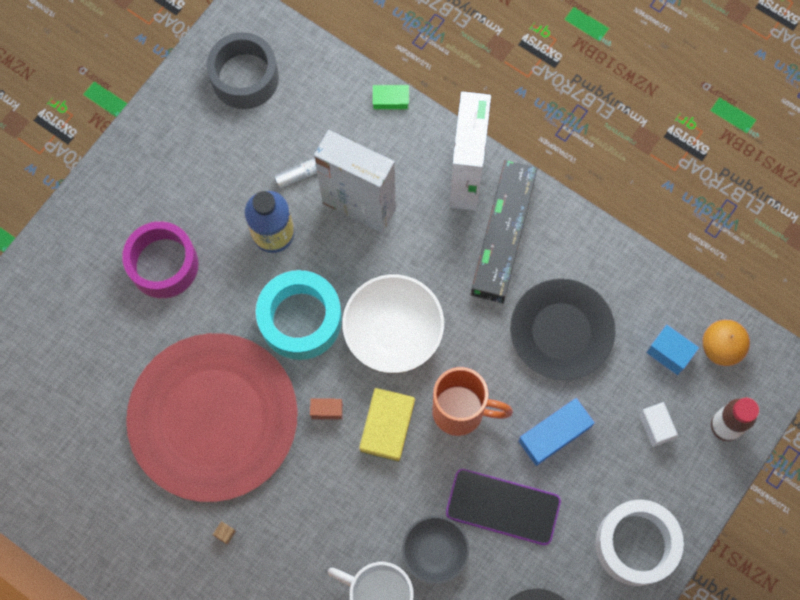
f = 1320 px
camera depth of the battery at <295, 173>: 1.86 meters
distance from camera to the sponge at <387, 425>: 1.75 meters
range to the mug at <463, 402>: 1.79 meters
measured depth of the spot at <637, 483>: 1.76 meters
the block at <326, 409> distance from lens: 1.76 meters
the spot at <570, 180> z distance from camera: 2.52 meters
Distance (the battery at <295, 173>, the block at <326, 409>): 0.34 meters
